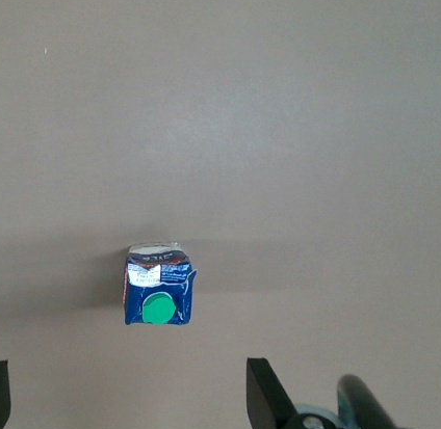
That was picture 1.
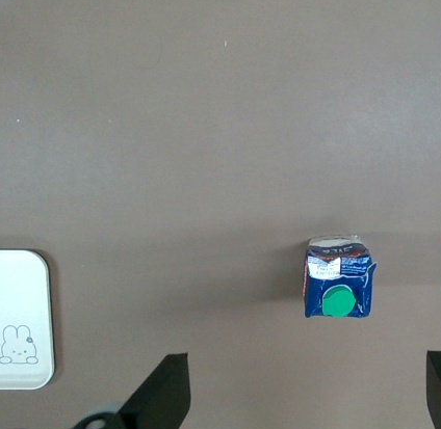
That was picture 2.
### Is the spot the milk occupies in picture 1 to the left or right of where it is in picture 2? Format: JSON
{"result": "left"}

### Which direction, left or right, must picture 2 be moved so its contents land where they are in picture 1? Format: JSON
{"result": "left"}

